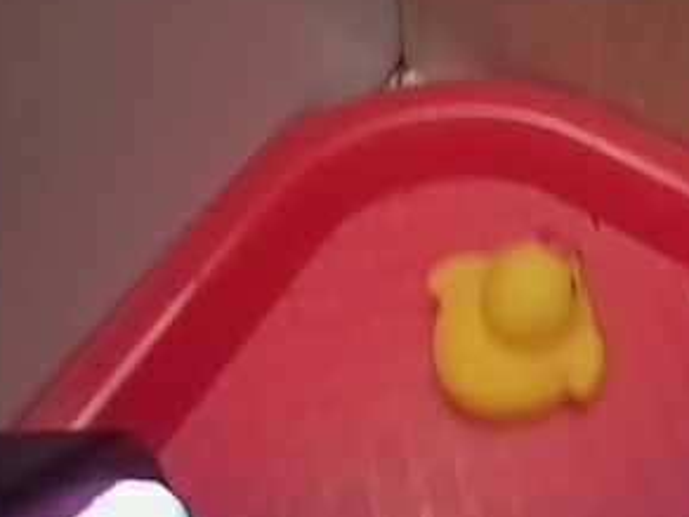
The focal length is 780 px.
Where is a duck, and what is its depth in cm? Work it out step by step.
Location: (513, 329)
Endpoints: (498, 248), (531, 417)
Apparent size = √((531 − 498)² + (417 − 248)²) = 172 px
Physical size ≈ 3.3 cm
Distance from the camera = focal length × physical size / apparent size = 780 × 3.3 / 172 = 15.0 cm
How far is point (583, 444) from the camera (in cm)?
15.1
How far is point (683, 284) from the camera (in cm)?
16.9
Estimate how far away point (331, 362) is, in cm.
15.8
